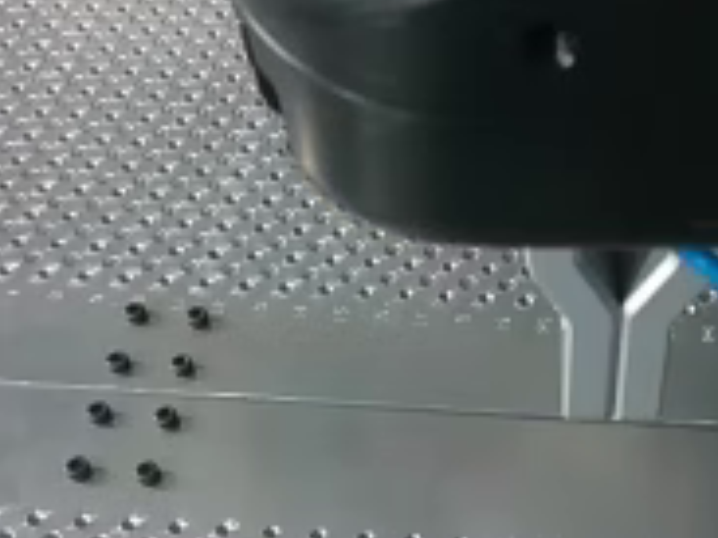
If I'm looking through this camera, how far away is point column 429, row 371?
Seen from the camera, point column 429, row 371 lies at a depth of 22.0 inches.
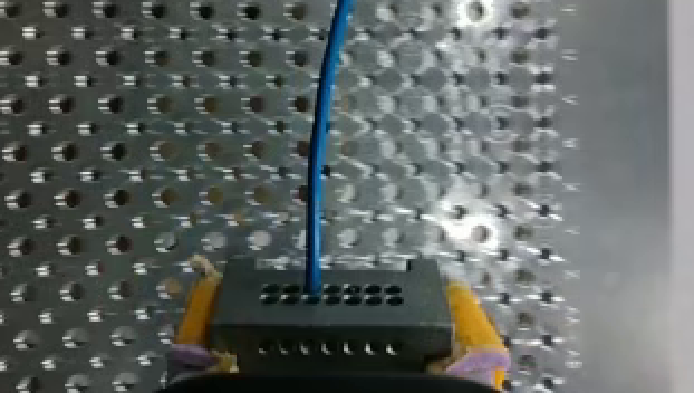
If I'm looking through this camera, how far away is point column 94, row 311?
Seen from the camera, point column 94, row 311 lies at a depth of 11.4 inches.
